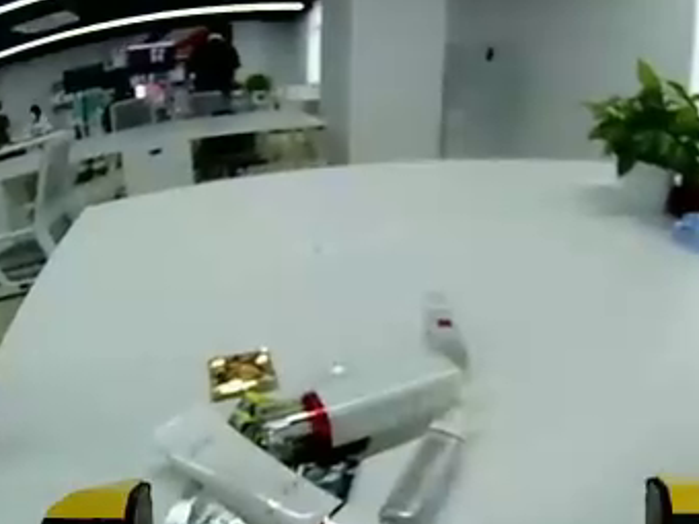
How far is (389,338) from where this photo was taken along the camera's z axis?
1.473ft

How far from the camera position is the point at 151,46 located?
4139 mm

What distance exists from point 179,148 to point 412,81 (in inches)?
62.71

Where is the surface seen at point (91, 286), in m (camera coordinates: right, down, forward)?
(-0.394, 0.029, 0.579)

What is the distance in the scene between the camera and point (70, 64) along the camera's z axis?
4.497 metres

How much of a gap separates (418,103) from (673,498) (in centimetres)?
307.2

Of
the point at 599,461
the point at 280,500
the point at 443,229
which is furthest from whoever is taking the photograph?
the point at 443,229

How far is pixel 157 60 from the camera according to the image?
4196 mm

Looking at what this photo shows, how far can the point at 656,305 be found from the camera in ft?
1.630

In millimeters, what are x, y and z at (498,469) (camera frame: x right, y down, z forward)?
(110, 154, 284)

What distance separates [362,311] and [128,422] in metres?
0.285

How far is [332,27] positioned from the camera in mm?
2754

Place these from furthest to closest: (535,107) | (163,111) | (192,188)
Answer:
(163,111), (535,107), (192,188)

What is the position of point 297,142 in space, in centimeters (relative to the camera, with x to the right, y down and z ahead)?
(-46.0, -103.2, 366.0)

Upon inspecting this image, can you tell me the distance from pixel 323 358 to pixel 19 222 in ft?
6.413

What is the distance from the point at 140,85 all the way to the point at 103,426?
4.996 metres

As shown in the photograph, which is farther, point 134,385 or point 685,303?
point 685,303

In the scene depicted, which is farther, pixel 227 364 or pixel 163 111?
pixel 163 111

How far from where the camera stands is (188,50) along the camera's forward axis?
3.931 m

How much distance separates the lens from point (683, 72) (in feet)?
5.582

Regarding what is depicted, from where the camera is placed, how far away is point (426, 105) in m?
2.914

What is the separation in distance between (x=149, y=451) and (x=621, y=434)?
0.400 meters

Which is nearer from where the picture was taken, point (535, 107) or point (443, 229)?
point (443, 229)
